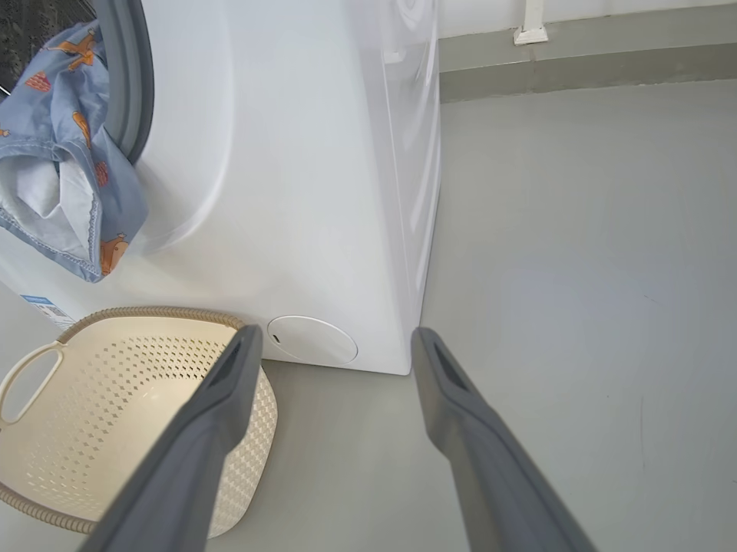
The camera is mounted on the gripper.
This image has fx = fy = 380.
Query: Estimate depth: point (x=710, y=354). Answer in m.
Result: about 0.385 meters
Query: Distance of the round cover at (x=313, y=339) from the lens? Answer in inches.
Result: about 15.4 inches
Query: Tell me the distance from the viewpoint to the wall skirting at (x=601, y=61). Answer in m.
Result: about 0.707 meters
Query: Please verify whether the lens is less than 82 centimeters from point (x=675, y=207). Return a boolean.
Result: true
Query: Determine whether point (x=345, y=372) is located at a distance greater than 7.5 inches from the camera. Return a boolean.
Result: true
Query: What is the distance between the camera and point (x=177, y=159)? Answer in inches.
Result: about 10.4 inches
